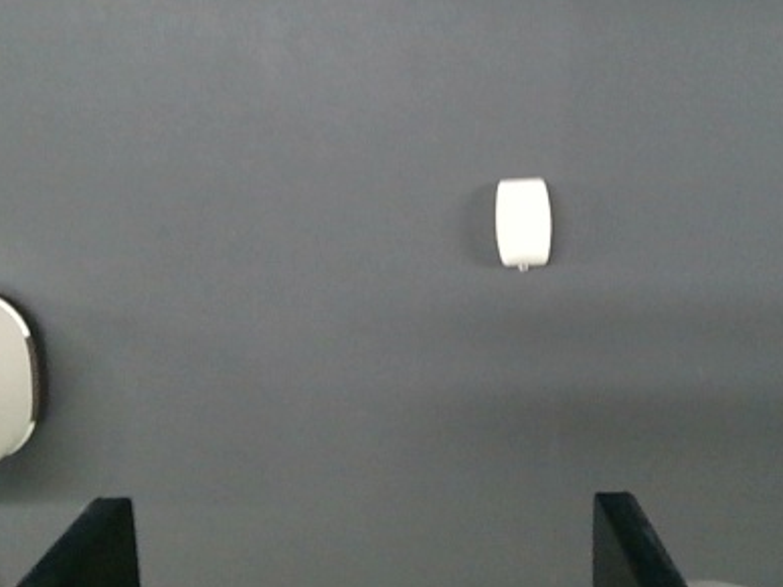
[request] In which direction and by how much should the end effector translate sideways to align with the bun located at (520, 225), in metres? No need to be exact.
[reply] Right: 0.08 metres.
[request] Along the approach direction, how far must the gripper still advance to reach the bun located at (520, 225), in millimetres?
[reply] Roughly 398 millimetres.
